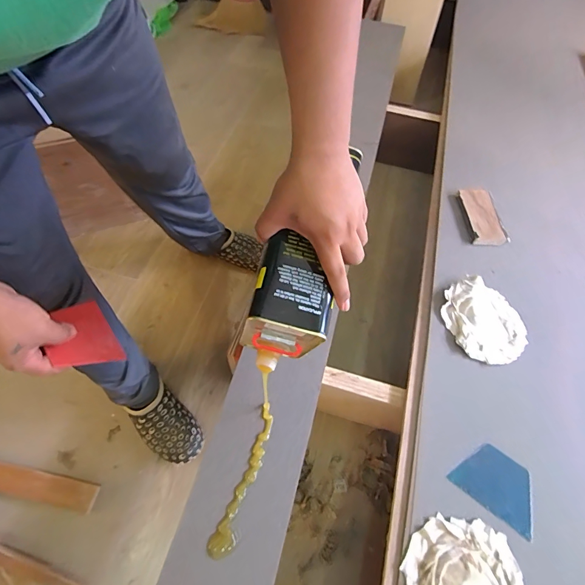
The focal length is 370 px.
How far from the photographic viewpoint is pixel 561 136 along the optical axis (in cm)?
117.8

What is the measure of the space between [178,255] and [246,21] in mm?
1434

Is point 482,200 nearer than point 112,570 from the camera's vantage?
No

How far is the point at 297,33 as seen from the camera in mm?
331

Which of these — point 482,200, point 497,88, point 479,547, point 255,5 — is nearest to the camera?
point 479,547

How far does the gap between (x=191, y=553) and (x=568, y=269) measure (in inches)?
38.44

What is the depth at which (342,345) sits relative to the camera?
1.007 m

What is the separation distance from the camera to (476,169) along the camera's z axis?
46.85 inches

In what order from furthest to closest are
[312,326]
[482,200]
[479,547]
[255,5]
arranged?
1. [255,5]
2. [482,200]
3. [479,547]
4. [312,326]

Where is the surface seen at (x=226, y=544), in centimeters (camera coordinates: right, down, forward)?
(-9.8, 37.5, 55.3)

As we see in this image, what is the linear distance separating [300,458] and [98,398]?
0.542 metres

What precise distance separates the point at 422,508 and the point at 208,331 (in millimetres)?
641

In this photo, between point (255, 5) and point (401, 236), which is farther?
point (255, 5)

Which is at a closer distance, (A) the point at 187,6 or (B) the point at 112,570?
(B) the point at 112,570

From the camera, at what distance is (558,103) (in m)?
1.286

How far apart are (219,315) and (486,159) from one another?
3.218 ft

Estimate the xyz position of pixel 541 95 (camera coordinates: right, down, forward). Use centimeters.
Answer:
(88.2, -69.9, 131.6)

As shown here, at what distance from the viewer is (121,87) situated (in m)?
0.505

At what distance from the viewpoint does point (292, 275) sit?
39.9 cm

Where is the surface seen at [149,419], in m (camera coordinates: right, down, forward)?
(-0.313, 0.278, 0.811)

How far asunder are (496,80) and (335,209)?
143.4cm

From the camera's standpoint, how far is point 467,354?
28.99 inches

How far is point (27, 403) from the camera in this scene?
2.819 feet
